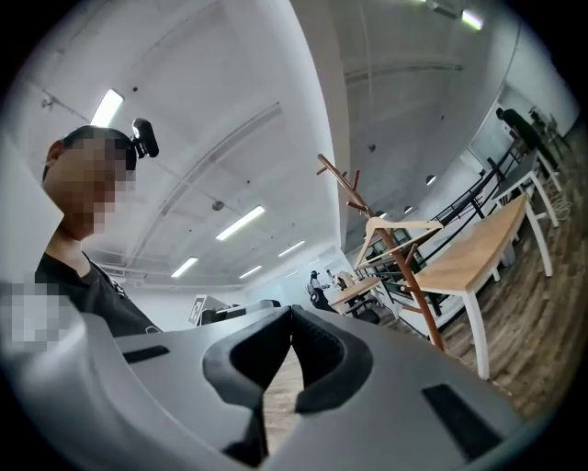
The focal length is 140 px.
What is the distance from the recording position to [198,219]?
9.721ft

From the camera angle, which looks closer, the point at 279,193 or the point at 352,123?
the point at 352,123

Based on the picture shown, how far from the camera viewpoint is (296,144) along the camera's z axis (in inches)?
96.58

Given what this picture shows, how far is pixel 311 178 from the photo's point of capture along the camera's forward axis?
11.276 feet

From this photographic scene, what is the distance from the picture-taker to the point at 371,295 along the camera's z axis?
338.7 cm

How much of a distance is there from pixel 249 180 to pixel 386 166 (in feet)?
13.66

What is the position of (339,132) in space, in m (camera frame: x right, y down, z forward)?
(0.421, -0.947, 1.061)

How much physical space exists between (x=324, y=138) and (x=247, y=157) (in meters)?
1.62

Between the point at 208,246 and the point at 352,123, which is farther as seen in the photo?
the point at 208,246

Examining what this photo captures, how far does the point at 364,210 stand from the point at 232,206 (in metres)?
3.22

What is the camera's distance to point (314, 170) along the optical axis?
325.7cm

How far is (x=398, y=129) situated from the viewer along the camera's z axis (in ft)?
8.29

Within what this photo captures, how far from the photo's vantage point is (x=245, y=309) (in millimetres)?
185

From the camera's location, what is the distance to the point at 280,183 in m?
3.20

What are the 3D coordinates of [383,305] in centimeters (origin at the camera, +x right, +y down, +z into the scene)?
(197.2, 151.4, 254.1)

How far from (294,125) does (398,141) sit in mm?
3095

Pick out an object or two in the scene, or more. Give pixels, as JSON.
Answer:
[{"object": "clothes hanger", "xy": [394, 224]}]
